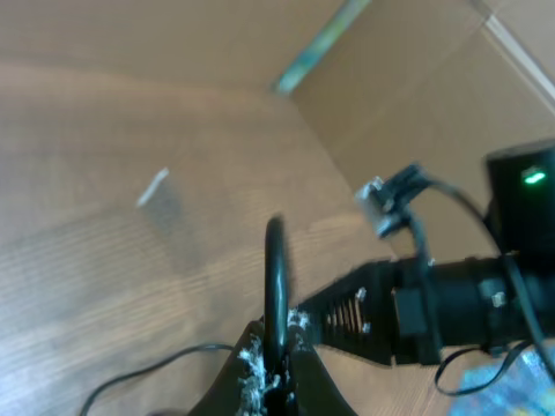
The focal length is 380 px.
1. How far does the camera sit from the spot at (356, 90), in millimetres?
908 mm
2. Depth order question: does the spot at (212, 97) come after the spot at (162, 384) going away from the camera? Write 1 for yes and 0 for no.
1
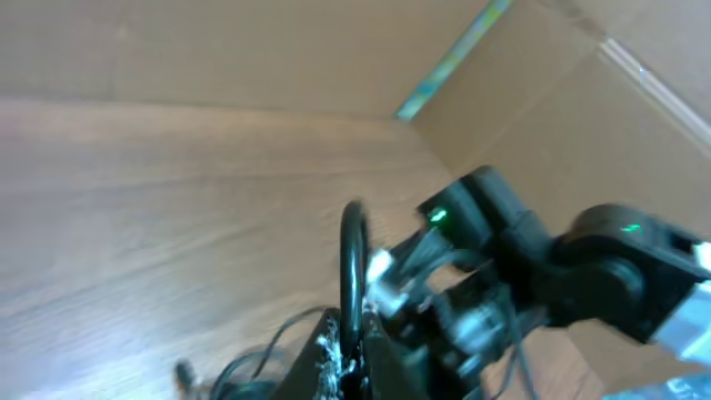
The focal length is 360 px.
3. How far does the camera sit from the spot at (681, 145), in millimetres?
651 mm
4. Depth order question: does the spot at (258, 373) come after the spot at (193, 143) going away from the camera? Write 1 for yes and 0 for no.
0
